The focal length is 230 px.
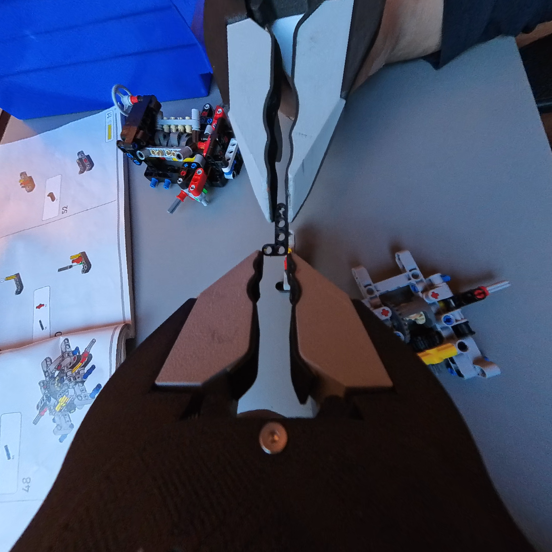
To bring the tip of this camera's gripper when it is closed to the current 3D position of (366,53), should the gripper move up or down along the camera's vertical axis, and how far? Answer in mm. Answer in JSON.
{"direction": "up", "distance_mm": 91}

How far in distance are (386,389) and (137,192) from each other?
273 millimetres

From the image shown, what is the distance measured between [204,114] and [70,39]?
0.13 meters

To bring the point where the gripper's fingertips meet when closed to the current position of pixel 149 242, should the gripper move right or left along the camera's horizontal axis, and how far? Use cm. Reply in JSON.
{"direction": "left", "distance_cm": 12.1}

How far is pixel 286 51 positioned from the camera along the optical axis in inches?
5.41

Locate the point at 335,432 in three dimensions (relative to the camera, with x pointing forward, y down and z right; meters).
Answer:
(0.051, 0.034, 0.013)

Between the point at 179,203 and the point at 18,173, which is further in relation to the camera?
the point at 18,173

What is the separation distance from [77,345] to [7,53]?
0.28 m

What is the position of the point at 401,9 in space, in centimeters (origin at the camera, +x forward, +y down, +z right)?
(17.7, -20.4, 9.6)

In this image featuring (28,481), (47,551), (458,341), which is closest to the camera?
(47,551)

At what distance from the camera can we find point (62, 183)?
0.25 metres

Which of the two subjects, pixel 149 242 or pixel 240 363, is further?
pixel 149 242

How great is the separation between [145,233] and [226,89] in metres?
0.15

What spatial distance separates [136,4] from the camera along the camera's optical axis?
0.18 m

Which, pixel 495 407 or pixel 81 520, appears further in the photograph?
pixel 495 407

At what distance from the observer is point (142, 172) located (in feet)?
0.80

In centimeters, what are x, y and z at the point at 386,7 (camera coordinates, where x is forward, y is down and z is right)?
(16.9, -19.5, 8.0)

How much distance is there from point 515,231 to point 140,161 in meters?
0.31

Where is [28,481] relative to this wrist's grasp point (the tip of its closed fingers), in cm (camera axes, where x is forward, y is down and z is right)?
(1.7, 16.5, -18.1)

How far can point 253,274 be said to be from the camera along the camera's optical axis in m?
0.11

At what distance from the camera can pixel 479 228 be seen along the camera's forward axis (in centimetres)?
17.4

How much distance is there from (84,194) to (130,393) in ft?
0.89

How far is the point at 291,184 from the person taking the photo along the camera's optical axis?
0.13m

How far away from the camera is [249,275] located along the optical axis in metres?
0.11

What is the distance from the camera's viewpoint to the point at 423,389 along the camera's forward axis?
63 millimetres

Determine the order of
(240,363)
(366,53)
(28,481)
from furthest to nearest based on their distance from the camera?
(28,481), (366,53), (240,363)

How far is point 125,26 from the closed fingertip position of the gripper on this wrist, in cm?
23.5
